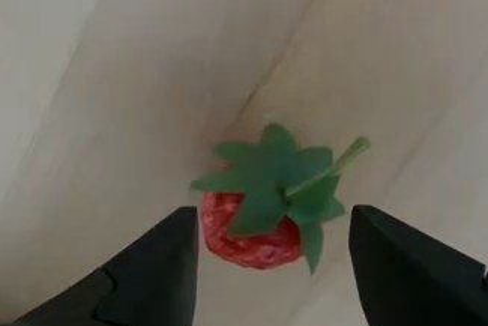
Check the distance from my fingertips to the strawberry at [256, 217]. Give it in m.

0.005 m

